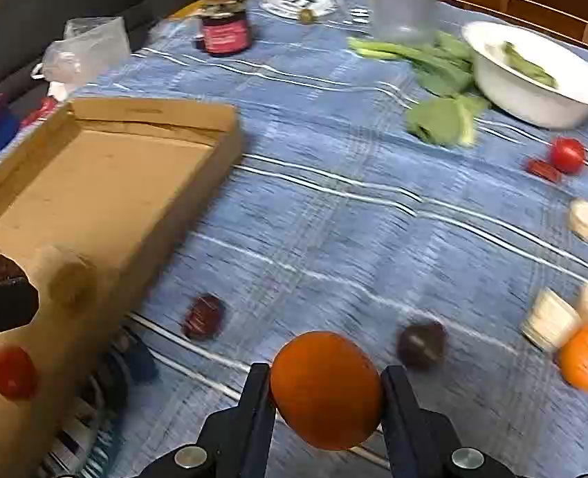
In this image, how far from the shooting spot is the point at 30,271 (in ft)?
0.767

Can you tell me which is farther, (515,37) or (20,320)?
(515,37)

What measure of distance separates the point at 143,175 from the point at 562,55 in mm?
419

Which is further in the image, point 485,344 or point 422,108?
point 422,108

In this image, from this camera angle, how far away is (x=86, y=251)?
0.275 metres

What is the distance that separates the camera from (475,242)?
0.825ft

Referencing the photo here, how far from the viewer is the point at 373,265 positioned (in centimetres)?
24.7

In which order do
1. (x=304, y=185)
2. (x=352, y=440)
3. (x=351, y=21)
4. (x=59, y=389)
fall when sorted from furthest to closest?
(x=351, y=21) → (x=304, y=185) → (x=59, y=389) → (x=352, y=440)

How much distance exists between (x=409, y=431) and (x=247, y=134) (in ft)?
0.985

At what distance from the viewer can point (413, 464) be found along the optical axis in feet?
0.245

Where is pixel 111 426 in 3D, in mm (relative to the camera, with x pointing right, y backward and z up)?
(-96, -191, -95)

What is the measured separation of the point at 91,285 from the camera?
0.834 feet

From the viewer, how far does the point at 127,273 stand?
22.5 cm

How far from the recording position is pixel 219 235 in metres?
0.276

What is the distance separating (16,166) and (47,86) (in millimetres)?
833

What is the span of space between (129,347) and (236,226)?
4.12 inches

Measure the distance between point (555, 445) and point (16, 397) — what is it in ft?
0.951

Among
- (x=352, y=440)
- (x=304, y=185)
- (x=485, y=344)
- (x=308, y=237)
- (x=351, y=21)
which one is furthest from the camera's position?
(x=351, y=21)

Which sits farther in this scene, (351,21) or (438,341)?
(351,21)

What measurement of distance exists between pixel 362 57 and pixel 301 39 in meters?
0.091

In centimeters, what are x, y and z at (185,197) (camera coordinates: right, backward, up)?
(-6.9, -26.3, 2.7)

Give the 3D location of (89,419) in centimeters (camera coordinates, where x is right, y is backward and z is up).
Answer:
(-11.2, -19.5, -9.4)

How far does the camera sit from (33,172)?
13.68 inches
